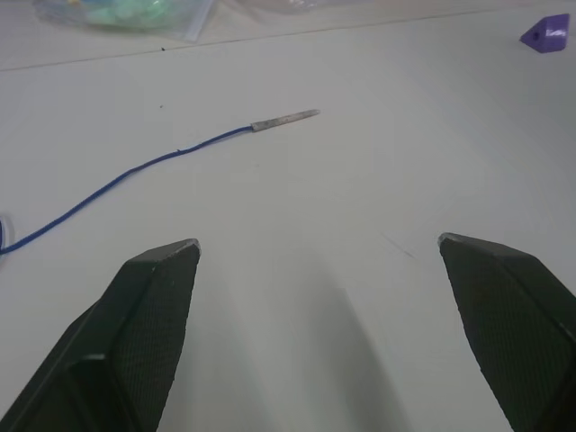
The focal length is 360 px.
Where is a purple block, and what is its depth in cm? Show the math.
Pixel: (546, 35)
Edges: (543, 18), (547, 52)
Span in the image = √((547 − 543)² + (52 − 18)²) = 34 px
Actual span ≈ 3.2 cm
Depth = focal length × actual span / span in the image = 360 × 3.2 / 34 = 33.9 cm
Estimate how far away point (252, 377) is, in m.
0.141
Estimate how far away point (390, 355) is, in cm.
14.8
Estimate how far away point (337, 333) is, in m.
0.155
